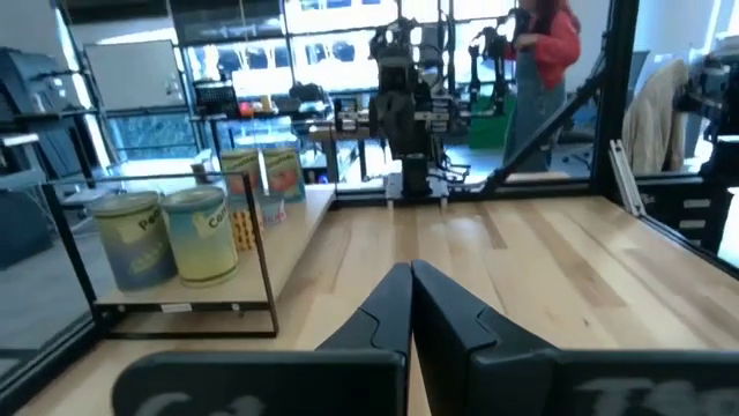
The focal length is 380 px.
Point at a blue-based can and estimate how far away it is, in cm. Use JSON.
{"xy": [127, 213], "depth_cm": 39.5}
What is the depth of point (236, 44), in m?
3.775
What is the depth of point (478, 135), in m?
3.850
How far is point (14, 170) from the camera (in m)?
3.015
